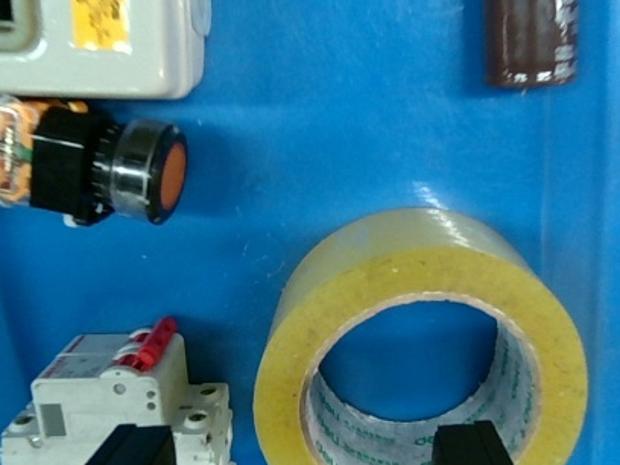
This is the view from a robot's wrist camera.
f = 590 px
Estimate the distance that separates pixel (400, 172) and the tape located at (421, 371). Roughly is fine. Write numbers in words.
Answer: three inches
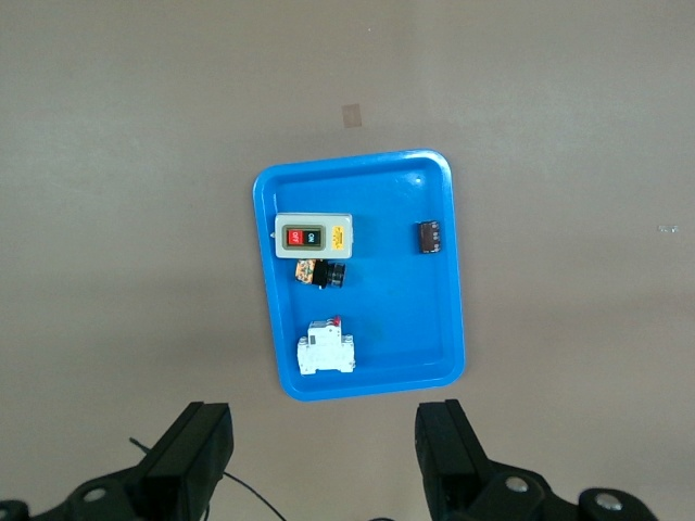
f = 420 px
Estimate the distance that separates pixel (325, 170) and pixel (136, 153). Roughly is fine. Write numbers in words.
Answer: ten inches
